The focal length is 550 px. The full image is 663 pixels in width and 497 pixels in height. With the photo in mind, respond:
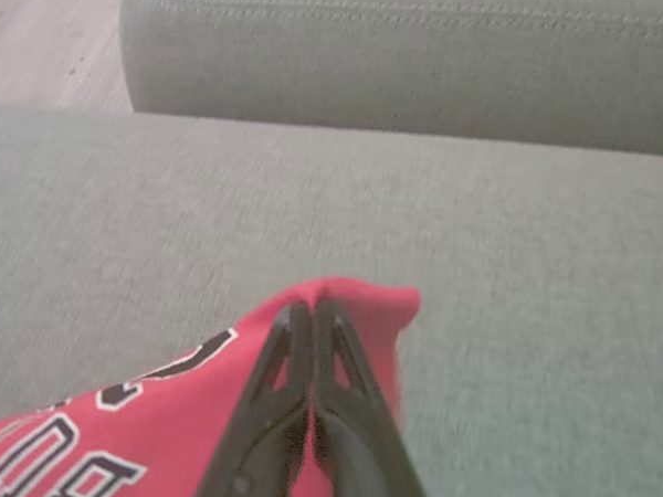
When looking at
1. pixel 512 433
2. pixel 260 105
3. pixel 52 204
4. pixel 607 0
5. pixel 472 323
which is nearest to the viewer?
pixel 512 433

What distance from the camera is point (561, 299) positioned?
19.8 centimetres

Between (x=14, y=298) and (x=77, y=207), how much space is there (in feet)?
0.166

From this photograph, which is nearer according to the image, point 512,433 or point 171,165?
point 512,433

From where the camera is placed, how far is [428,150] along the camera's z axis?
0.255m

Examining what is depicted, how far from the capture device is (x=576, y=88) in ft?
1.234

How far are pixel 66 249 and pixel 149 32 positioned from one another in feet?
0.844

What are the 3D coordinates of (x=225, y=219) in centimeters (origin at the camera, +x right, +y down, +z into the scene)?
(-4.6, -1.3, 23.2)

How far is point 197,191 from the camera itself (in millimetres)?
244

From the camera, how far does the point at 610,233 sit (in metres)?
0.216

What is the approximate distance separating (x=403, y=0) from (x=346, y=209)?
0.687 feet

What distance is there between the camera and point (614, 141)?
39.0 centimetres

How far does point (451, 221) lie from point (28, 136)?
220 mm

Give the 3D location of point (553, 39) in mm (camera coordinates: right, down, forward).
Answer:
(142, -135, 363)

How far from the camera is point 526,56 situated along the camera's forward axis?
0.371 meters

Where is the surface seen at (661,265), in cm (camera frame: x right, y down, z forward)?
(12.1, 0.6, 20.5)

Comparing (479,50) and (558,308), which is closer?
(558,308)

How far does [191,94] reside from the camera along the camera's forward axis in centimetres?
43.3

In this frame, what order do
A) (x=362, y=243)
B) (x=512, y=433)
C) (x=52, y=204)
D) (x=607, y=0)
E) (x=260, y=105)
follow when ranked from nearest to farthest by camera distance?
(x=512, y=433) → (x=362, y=243) → (x=52, y=204) → (x=607, y=0) → (x=260, y=105)

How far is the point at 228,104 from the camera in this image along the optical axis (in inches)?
16.93

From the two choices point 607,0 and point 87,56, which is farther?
point 87,56

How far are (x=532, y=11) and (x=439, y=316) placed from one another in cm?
25.4

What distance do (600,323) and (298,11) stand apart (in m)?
0.300
